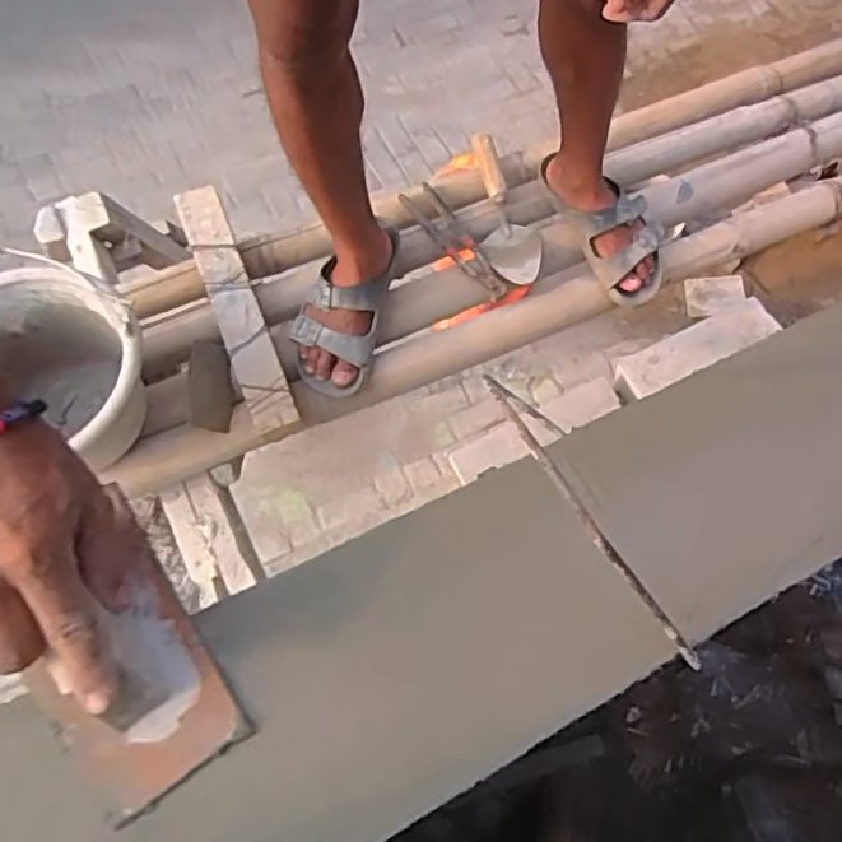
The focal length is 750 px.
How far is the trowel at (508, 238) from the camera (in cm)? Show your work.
Edges: (492, 139), (502, 279)
True size ≈ 21.0 cm
Size in pixels = √((502 - 492)² + (279 - 139)²) = 140 px
Depth = focal length · true size / size in pixels = 750 · 21.0 / 140 = 112.5 cm
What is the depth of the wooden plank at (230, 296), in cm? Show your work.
Edges: (190, 190), (281, 435)
True size ≈ 35.1 cm
Size in pixels = √((281 - 190)² + (435 - 190)²) = 261 px
Depth = focal length · true size / size in pixels = 750 · 35.1 / 261 = 100.9 cm
